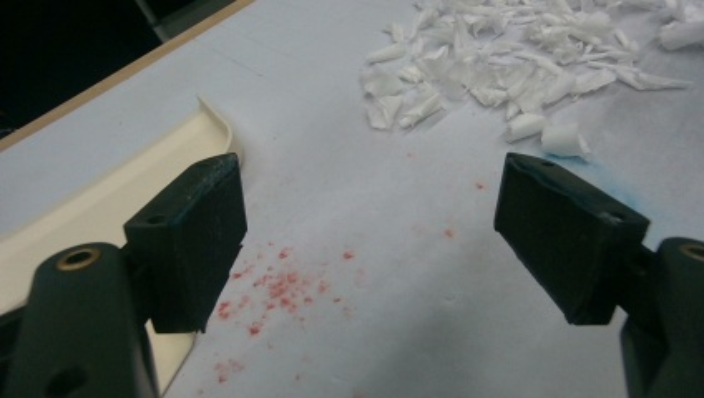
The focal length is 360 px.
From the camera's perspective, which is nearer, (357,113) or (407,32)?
(357,113)

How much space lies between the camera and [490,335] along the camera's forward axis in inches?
4.96

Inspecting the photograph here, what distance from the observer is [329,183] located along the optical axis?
0.634 feet

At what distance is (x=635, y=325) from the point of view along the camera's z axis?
6.8cm

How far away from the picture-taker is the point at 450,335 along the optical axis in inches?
5.10

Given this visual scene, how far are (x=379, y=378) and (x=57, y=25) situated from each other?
1.749m

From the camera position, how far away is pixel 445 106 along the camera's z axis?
0.206 metres

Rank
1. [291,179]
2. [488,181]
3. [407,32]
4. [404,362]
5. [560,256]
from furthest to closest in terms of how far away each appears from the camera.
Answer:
[407,32]
[291,179]
[488,181]
[404,362]
[560,256]

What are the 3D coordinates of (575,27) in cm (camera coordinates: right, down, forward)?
(14.0, -10.6, 22.1)

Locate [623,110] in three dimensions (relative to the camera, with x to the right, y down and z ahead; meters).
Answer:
(0.132, -0.042, 0.172)

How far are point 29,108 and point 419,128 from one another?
5.915 feet

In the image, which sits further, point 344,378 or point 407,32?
point 407,32

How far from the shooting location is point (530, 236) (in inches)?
3.60

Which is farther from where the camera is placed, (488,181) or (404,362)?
(488,181)

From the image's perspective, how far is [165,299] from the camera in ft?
0.241

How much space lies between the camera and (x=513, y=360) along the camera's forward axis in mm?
120

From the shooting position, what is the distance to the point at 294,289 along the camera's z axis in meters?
0.158

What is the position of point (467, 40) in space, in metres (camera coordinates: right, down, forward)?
(0.080, -0.108, 0.244)

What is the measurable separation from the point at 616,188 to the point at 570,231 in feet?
0.308

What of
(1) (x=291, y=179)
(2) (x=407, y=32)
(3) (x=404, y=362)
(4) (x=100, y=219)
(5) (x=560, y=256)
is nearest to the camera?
(5) (x=560, y=256)

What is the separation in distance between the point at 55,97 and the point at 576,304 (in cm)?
187.6

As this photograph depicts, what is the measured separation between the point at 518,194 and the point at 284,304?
0.346ft

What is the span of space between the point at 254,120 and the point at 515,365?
8.30 inches
